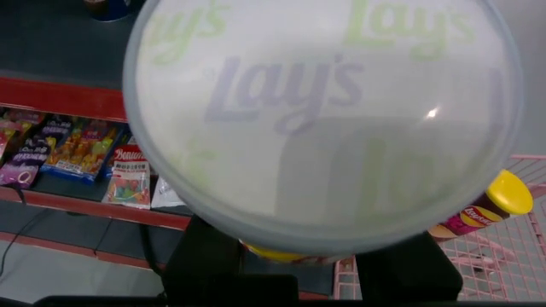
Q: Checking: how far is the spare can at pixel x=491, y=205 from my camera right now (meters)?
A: Around 0.377 m.
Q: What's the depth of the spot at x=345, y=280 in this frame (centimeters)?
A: Maybe 89.8 cm.
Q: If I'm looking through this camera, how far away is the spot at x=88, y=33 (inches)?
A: Approximately 16.0 in.
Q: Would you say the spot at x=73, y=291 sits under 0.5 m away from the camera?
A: no
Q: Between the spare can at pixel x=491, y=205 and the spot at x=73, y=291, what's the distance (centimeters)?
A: About 130.6 cm.
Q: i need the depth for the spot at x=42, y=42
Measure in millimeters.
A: Roughly 397 mm from the viewpoint.
